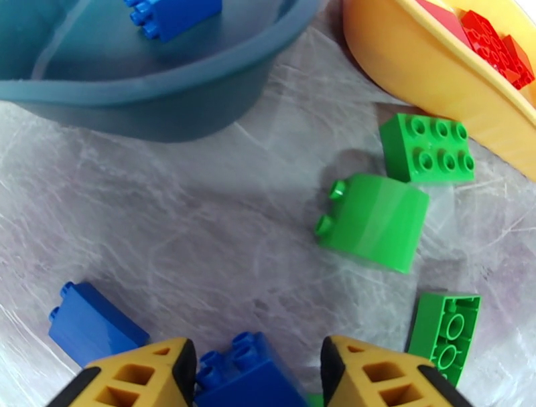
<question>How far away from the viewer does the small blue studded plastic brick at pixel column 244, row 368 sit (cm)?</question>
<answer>As far as I can tell, the small blue studded plastic brick at pixel column 244, row 368 is 8.1 cm from the camera.</answer>
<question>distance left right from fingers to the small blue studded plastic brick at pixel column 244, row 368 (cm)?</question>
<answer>Lining my fingers up with the small blue studded plastic brick at pixel column 244, row 368 takes a sideways move of 0.7 cm left.</answer>
